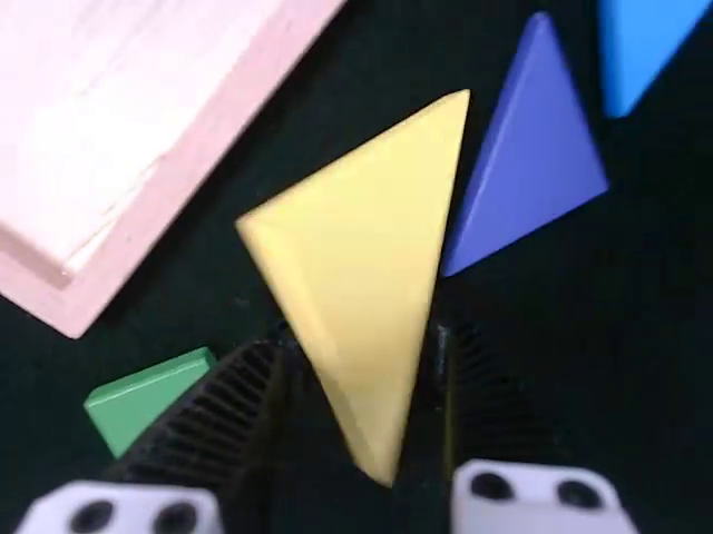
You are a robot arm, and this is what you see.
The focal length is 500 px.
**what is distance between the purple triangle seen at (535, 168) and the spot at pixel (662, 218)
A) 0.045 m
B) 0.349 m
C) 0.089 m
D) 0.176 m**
A

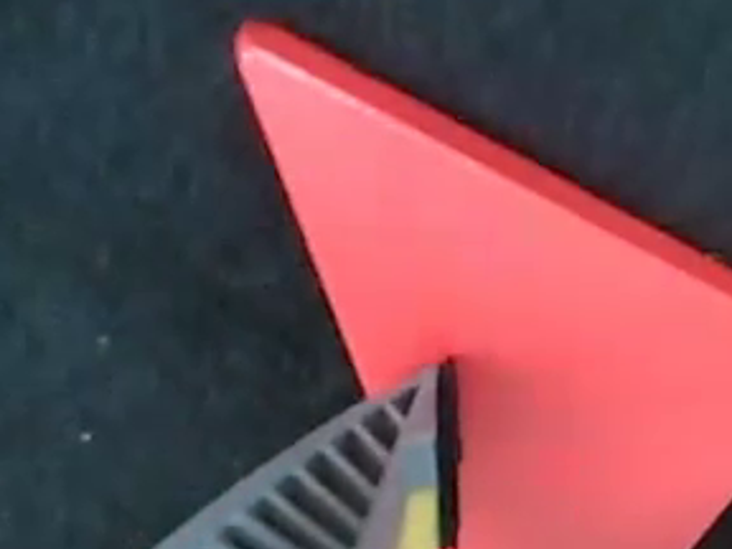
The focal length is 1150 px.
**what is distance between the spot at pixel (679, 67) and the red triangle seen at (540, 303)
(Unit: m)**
0.027 m

